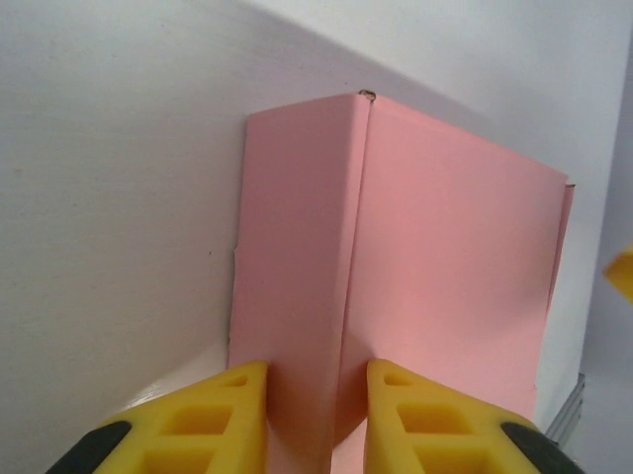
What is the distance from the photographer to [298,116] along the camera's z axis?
85mm

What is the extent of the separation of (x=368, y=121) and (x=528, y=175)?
0.101 metres

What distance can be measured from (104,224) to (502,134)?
0.762 ft

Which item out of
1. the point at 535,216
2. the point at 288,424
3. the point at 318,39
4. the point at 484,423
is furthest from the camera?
the point at 535,216

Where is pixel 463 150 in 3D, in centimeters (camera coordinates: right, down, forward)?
(4.2, -2.4, 10.8)

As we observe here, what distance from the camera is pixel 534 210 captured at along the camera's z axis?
15.9 cm

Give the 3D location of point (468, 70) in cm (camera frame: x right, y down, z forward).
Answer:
(7.8, -8.3, 19.2)

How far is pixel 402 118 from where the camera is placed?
0.283 feet

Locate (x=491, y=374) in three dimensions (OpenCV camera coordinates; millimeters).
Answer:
(72, 56, 156)

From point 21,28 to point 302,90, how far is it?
0.070 metres

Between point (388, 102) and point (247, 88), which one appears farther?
point (247, 88)

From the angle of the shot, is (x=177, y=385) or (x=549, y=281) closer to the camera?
(x=177, y=385)

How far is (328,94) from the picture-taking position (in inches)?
4.93

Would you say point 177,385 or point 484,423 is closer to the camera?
point 484,423

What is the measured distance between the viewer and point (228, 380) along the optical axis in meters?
0.079

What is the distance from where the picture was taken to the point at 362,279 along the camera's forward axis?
83 mm

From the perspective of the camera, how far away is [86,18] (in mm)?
75

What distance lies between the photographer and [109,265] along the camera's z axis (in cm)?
8.3

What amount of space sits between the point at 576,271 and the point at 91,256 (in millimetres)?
512

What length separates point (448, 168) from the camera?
104 millimetres

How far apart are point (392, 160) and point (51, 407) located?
88 millimetres

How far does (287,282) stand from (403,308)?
31 millimetres

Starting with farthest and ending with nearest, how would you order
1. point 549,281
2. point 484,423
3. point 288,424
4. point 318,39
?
point 549,281, point 318,39, point 288,424, point 484,423
